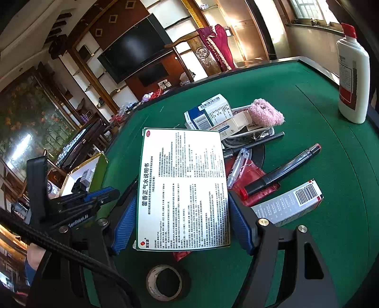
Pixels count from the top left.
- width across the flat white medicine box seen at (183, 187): 68 millimetres
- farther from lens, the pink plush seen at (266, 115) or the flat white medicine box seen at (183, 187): the pink plush
